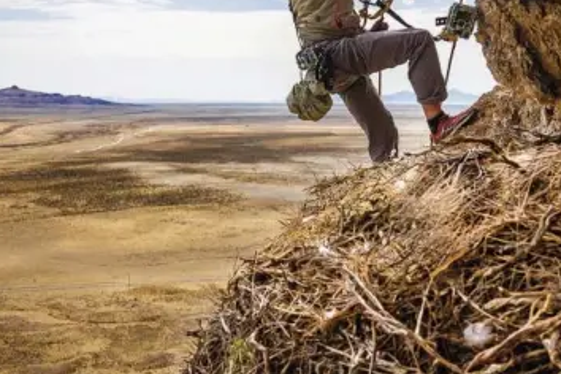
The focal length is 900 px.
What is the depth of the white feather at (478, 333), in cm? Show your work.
Endpoints: (462, 335), (494, 335)
Physical span ≈ 13.6 cm
Span in the image = 494 - 462 = 32 px
Depth = focal length · physical span / span in the image = 900 · 13.6 / 32 = 382.5 cm
